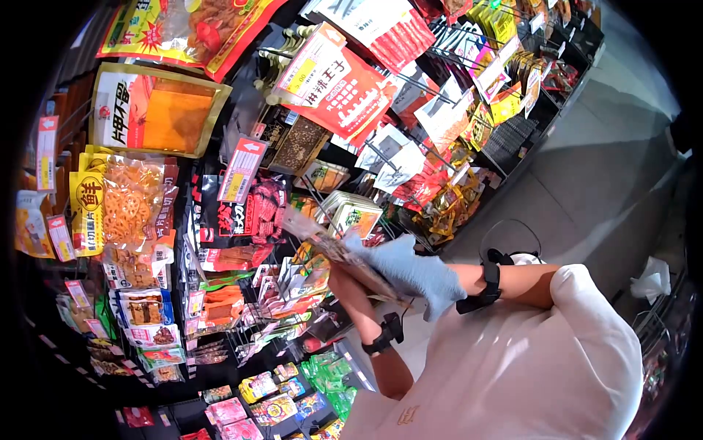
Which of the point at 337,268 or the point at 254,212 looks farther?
the point at 254,212

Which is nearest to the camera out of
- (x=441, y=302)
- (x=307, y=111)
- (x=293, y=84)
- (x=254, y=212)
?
(x=293, y=84)

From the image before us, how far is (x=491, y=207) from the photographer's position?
112.6 cm

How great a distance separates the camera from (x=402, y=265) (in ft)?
0.95

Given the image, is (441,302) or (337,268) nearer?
(441,302)

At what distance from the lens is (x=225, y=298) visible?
0.73 m

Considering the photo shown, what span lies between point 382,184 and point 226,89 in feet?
1.49

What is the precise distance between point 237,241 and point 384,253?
0.36 metres

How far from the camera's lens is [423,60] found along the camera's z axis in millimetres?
596

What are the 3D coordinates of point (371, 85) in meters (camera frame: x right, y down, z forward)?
(0.027, -0.309, 0.388)

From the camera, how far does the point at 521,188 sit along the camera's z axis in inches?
40.82

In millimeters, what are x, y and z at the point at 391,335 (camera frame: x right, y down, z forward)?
(69, 208, 438)

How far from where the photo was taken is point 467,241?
1.21 meters

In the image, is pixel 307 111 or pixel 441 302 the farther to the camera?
pixel 307 111

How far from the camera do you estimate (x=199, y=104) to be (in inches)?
9.54

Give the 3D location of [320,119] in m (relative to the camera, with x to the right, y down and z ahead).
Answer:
(-0.076, -0.234, 0.404)

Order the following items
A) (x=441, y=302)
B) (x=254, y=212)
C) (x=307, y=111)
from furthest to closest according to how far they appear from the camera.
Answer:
(x=254, y=212), (x=307, y=111), (x=441, y=302)

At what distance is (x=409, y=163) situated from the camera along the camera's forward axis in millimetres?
600

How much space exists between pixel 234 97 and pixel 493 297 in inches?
26.43

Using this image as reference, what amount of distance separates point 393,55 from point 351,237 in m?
0.41

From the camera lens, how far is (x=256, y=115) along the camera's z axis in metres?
0.44

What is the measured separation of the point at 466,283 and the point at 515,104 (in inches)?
34.90

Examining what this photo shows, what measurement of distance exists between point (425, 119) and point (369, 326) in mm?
503
